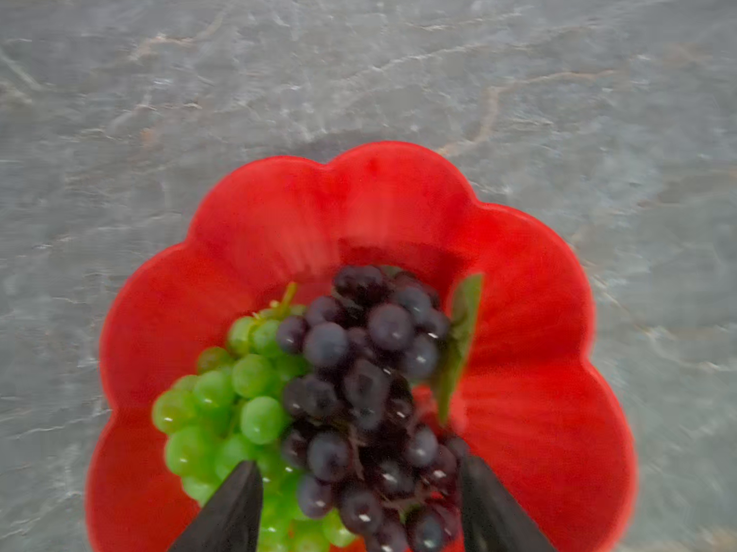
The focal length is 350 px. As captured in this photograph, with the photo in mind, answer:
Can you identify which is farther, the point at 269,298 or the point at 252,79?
the point at 252,79

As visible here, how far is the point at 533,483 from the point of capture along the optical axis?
6.77 inches

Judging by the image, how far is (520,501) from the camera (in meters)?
0.170

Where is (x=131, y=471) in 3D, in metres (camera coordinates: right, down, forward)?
(-0.117, 0.090, 0.165)

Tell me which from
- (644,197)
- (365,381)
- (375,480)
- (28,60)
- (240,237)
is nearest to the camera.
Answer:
(365,381)

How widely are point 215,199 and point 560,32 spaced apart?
0.289 metres

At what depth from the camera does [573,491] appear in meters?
0.161

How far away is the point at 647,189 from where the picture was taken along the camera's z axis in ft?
0.806

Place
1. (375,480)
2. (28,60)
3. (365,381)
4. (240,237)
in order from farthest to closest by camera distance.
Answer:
(28,60), (240,237), (375,480), (365,381)

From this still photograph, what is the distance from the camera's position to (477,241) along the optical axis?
199 millimetres

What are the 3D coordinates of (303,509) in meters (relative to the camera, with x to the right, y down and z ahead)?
(-0.027, 0.089, 0.140)

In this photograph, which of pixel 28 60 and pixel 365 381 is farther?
pixel 28 60

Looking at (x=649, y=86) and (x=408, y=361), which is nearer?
(x=408, y=361)

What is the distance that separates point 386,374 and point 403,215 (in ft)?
0.350

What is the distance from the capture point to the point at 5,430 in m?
0.213

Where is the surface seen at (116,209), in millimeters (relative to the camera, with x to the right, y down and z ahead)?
(-190, -46, 255)

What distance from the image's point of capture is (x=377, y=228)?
221mm

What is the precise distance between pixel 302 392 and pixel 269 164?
4.91 inches

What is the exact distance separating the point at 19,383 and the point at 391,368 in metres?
0.255

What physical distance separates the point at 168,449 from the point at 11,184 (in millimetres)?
272

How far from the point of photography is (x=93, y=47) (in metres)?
0.301

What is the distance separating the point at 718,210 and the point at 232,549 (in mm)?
321

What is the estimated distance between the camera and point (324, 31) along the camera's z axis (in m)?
0.295
